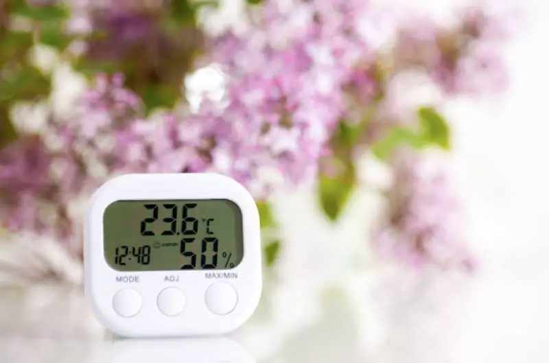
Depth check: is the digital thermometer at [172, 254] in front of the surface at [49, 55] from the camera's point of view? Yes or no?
Yes.
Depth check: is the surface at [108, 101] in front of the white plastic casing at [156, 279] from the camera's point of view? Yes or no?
No.
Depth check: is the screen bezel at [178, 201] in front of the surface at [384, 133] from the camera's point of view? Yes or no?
Yes.
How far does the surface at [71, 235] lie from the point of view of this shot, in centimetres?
The depth is 51.3 centimetres.
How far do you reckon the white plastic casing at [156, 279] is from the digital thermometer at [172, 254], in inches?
Estimated: 0.4 inches.
